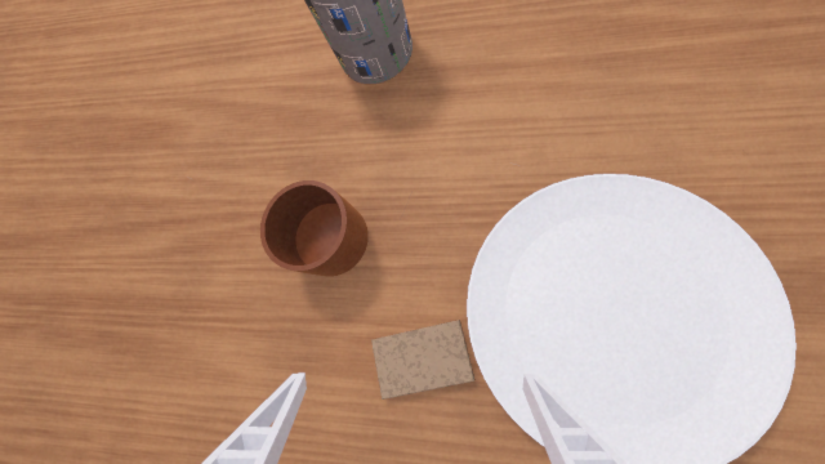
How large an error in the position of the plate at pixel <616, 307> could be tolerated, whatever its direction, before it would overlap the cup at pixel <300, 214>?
3.7 inches.
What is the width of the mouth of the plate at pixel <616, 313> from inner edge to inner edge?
8.0 inches.
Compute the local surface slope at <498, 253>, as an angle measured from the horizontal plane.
21°.
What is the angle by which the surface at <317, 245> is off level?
0°.
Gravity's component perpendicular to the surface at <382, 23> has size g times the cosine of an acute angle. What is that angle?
90°.
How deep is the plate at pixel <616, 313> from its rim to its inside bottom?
0.4 inches.
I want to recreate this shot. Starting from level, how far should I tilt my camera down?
73°.
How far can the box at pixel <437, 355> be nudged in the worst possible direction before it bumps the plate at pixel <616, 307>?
0.3 inches.
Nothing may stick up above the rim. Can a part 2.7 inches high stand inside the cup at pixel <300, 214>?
No.
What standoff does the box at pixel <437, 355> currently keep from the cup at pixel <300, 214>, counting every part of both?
2.4 inches.
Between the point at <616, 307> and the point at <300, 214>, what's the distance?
10.3 inches.
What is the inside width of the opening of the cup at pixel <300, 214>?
2.4 inches.
